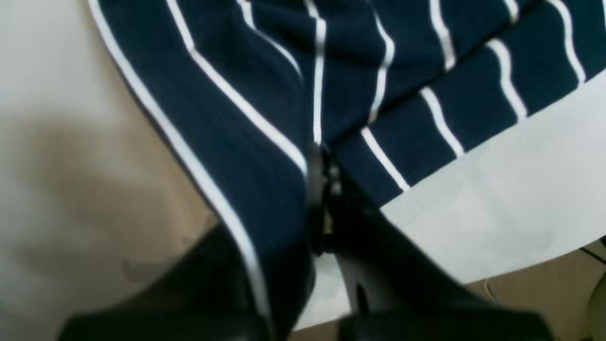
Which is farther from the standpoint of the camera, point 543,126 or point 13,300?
point 13,300

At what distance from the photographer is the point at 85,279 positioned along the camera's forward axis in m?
0.159

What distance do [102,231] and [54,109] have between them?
0.223ft

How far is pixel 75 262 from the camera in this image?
15.5cm

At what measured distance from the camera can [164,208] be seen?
0.136 meters

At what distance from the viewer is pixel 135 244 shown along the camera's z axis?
14.6cm

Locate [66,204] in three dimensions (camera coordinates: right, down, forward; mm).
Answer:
(-133, 17, 140)

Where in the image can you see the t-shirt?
(265,118)

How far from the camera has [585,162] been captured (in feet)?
0.424

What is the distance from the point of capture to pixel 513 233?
0.146 m

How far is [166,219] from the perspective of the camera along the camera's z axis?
138 mm

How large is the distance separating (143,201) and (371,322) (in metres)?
0.137

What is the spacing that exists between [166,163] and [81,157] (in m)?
0.045

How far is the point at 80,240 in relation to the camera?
14.8 cm

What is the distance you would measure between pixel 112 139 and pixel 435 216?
0.563 feet

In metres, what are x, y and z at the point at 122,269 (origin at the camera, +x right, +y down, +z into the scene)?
(-0.112, 0.058, 0.154)

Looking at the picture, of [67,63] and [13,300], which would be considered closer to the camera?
[67,63]
